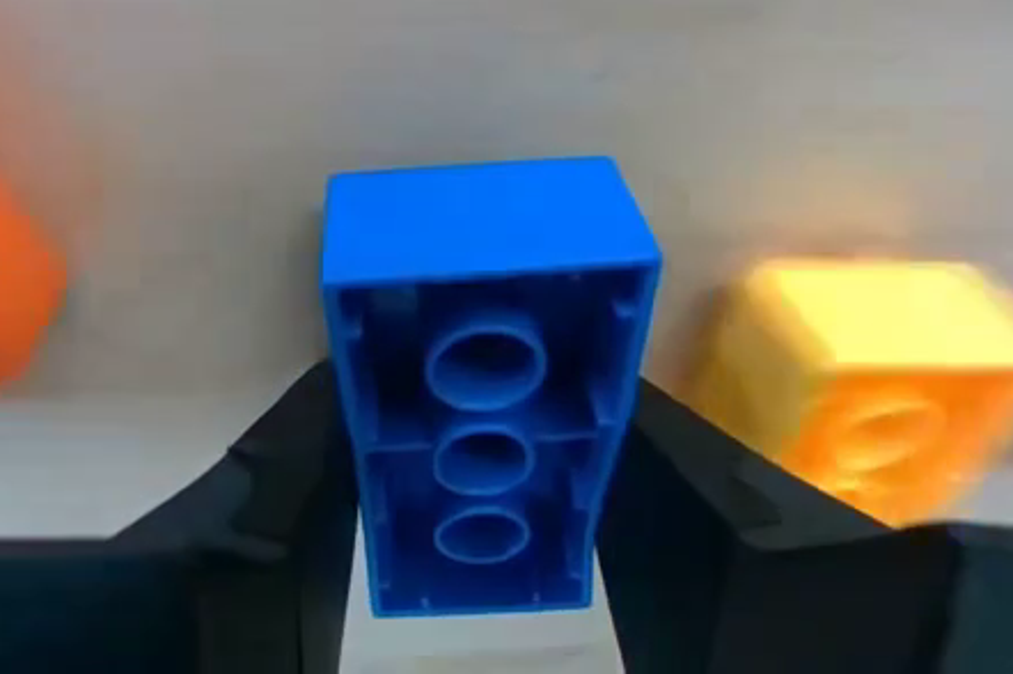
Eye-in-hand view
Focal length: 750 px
**Does dragging the orange-yellow block at <883, 367> rightward take it away from the middle of the image?**
Yes

**Dragging the mouse pointer from the blue block at <491, 264> to the orange-yellow block at <883, 367> in this image, which way would it move, left or right?**
Right

